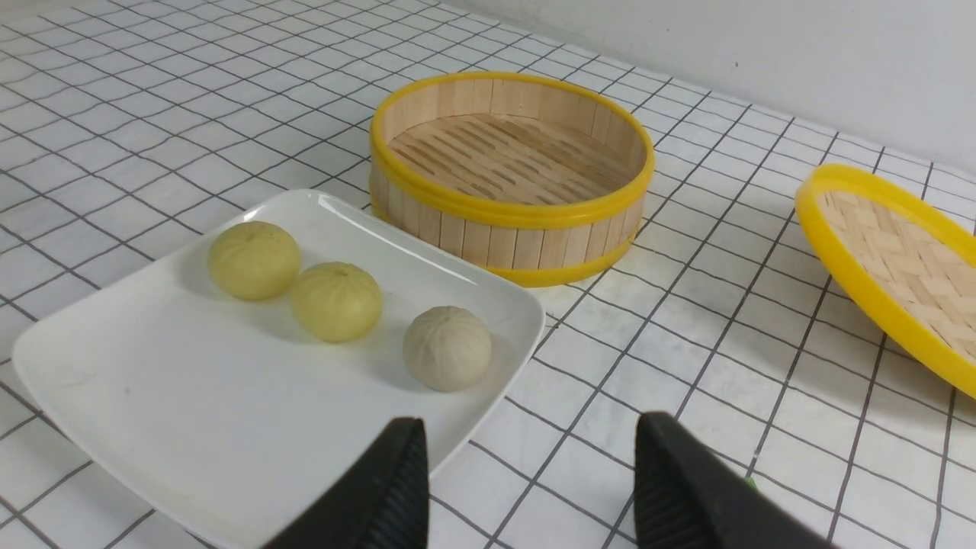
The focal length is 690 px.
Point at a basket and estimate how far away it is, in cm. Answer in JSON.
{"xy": [513, 157], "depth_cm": 58.1}
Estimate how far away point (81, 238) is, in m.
0.50
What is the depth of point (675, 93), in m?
0.79
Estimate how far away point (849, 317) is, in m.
0.50
